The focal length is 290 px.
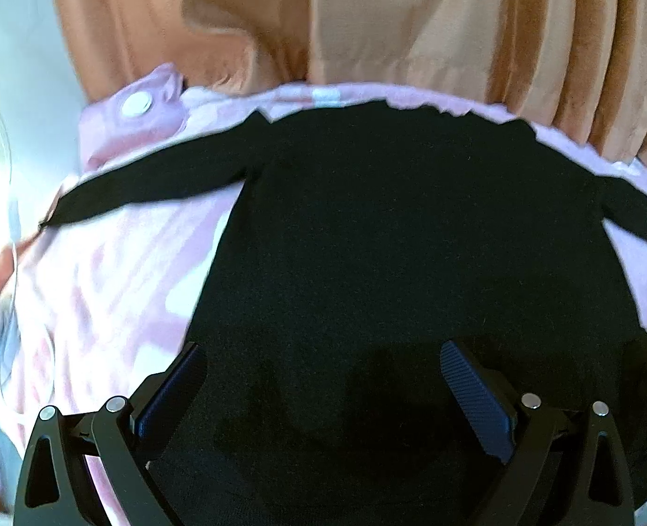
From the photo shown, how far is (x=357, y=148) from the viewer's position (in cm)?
30.5

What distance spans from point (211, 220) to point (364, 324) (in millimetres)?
167

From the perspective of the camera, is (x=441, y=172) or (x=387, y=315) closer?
(x=387, y=315)

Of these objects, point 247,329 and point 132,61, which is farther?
point 132,61

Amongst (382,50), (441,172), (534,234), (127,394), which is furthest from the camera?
(382,50)

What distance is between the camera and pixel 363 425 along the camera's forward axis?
0.139 metres

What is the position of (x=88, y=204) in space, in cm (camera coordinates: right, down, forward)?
(-33.3, -8.1, 29.8)

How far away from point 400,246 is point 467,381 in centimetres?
13.8

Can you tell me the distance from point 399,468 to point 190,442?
121mm

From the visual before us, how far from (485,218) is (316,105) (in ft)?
1.026

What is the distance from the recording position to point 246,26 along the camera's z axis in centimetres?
31.9

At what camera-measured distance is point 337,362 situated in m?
0.164

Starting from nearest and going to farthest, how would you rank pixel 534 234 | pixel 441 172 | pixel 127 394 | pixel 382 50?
1. pixel 127 394
2. pixel 534 234
3. pixel 441 172
4. pixel 382 50

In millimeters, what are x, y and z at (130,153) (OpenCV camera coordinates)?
(-328, -185, 379)

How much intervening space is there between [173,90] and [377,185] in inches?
16.10

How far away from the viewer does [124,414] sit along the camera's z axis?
0.061 m

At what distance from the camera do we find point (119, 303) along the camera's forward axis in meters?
0.197

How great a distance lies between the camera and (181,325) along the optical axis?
183mm

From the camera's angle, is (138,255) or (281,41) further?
(281,41)

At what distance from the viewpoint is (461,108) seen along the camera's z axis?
0.361 m

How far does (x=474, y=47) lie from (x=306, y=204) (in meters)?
0.363

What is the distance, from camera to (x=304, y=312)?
187 millimetres

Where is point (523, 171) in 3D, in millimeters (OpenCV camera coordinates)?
(232, -105, 259)
